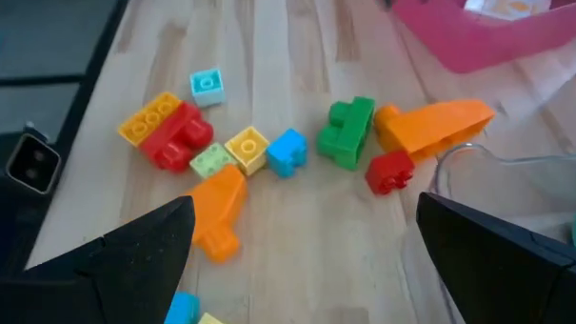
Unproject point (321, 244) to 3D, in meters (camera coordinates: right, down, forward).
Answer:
(0.027, 0.067, 0.255)

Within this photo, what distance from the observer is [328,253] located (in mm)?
250

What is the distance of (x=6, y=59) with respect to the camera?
1.66 m

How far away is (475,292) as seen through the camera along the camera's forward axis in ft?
0.27

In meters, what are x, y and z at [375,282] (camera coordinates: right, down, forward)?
(0.067, 0.092, 0.238)

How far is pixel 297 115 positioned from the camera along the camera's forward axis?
0.33 metres

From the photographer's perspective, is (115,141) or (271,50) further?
(271,50)

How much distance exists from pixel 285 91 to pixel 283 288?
0.670 ft

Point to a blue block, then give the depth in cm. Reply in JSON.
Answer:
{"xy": [286, 152], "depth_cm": 26.5}

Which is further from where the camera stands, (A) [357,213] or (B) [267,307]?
(A) [357,213]

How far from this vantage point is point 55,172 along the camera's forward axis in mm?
285

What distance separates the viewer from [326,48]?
0.38m

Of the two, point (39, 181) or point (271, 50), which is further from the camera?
point (271, 50)

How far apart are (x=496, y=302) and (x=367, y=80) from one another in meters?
0.30

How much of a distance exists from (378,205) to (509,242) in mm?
203

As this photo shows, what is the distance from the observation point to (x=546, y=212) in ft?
0.86

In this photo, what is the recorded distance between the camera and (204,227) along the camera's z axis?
233 mm

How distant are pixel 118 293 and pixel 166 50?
0.39 meters
